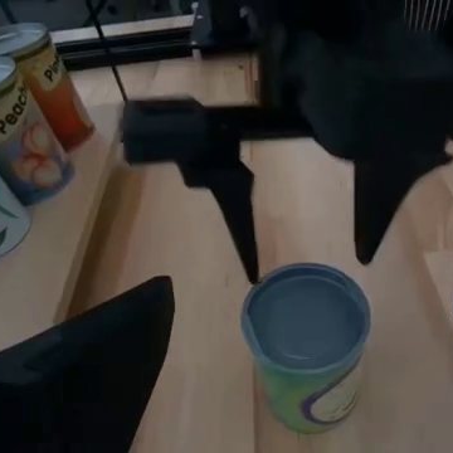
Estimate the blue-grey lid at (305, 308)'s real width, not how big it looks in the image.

I'd estimate 0.066 m.

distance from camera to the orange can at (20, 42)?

About 0.326 m from the camera.

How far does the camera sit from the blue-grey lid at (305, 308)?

Roughly 0.222 m from the viewpoint.

